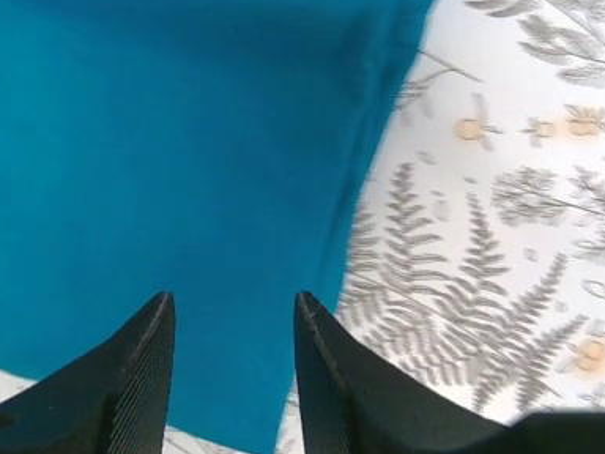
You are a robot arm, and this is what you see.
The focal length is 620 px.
Input: How long would a straight line from pixel (107, 73) to pixel (24, 396) be? Answer in mm. Return JSON.
Output: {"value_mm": 174}
Input: Which has the lower depth value, pixel (107, 73) or pixel (24, 396)? Return JSON.
Output: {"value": "pixel (24, 396)"}
Input: Check whether the distance from the camera to pixel (446, 11) exceeds 400 millimetres. Return JSON.
Output: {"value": false}
